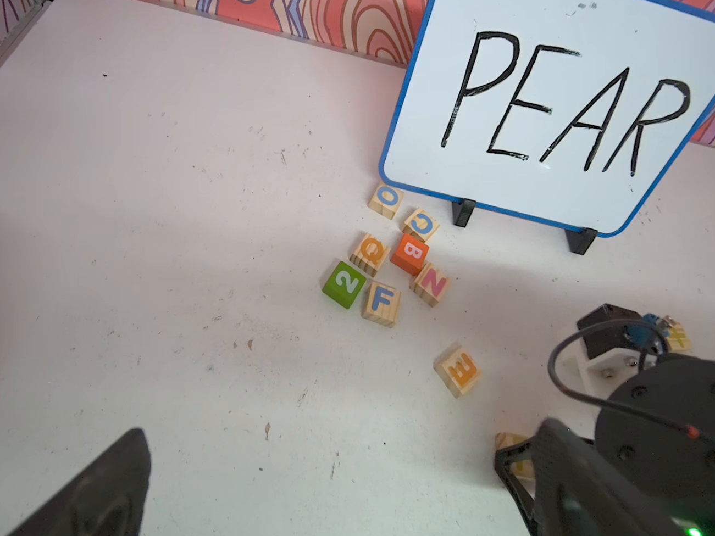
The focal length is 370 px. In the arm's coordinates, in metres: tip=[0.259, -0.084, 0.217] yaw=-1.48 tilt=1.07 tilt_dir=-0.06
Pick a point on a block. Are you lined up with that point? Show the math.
Block: pixel (458, 372)
Where the gripper would land, going straight down: (253, 482)
Error right in the image: about 0.168 m
Error up in the image: about 0.077 m
Image right, in the arm's axes = (cos(yaw), sin(yaw)) = (cos(-1.48), sin(-1.48)) = (0.091, -0.996)
Image up, in the arm's axes = (-sin(yaw), cos(yaw)) = (0.996, 0.091)
Move = error right * image right + error up * image up = 0.168 * (0.091, -0.996) + 0.077 * (0.996, 0.091) = (0.092, -0.160) m
New position = tip + move = (0.259, -0.084) + (0.092, -0.160) = (0.351, -0.244) m
Length of the move = sqrt(0.092^2 + (-0.160)^2) = 0.185 m
Lined up (within 0.02 m)? 0.185 >= 0.02, so no
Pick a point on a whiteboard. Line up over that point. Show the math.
Whiteboard: pixel (568, 76)
Where the gripper would land, going straight down: (253, 482)
Error right in the image: about 0.250 m
Error up in the image: about 0.304 m
Image right, in the arm's axes = (cos(yaw), sin(yaw)) = (cos(-1.48), sin(-1.48)) = (0.091, -0.996)
Image up, in the arm's axes = (-sin(yaw), cos(yaw)) = (0.996, 0.091)
Move = error right * image right + error up * image up = 0.250 * (0.091, -0.996) + 0.304 * (0.996, 0.091) = (0.326, -0.221) m
New position = tip + move = (0.259, -0.084) + (0.326, -0.221) = (0.585, -0.305) m
Length of the move = sqrt(0.326^2 + (-0.221)^2) = 0.394 m
Lined up to begin with (within 0.02 m)? 0.394 >= 0.02, so no
